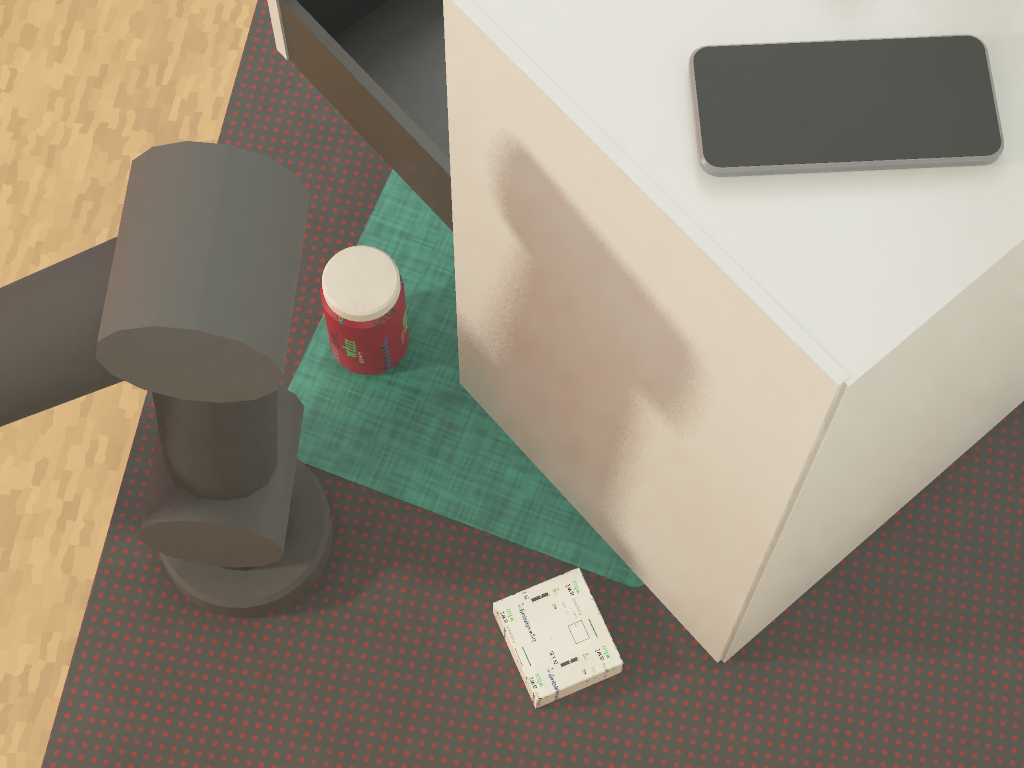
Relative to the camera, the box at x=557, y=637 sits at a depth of 1.40 metres.
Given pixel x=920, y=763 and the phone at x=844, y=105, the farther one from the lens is pixel x=920, y=763.
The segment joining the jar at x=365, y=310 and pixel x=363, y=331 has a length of 0.03 metres.
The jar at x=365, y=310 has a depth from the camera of 1.41 metres.
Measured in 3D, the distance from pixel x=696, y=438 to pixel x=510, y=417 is 0.33 metres.
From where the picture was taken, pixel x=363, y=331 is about 1.43 metres away.
